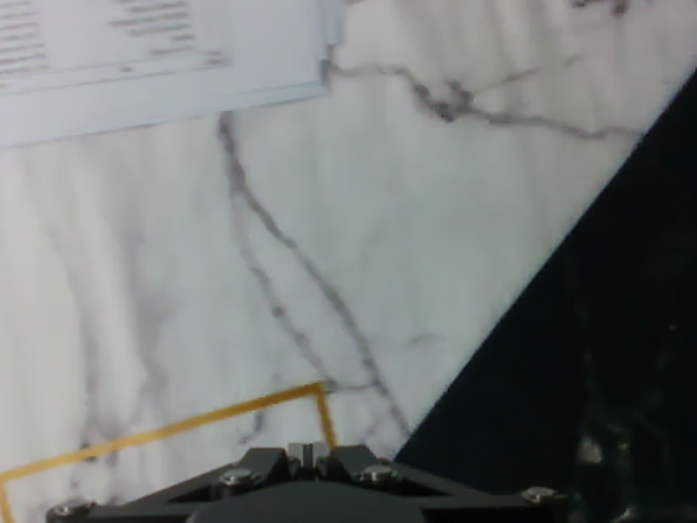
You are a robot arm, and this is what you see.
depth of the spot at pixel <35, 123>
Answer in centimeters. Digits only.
35
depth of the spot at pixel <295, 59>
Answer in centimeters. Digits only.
35
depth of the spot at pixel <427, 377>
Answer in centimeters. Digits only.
37
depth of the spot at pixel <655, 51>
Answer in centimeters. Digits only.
36
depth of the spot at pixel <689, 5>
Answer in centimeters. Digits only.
36
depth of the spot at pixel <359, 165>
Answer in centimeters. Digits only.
36
